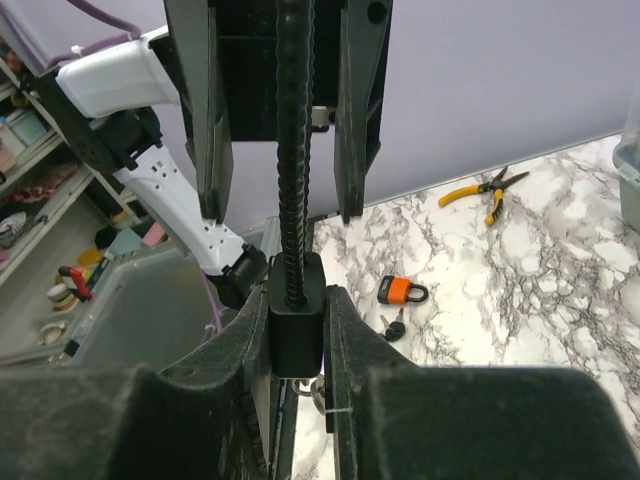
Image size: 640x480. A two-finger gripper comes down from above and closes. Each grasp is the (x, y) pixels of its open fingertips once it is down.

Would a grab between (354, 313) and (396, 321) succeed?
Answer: No

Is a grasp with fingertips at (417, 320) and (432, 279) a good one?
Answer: No

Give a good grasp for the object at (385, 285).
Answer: [[369, 302], [423, 284]]

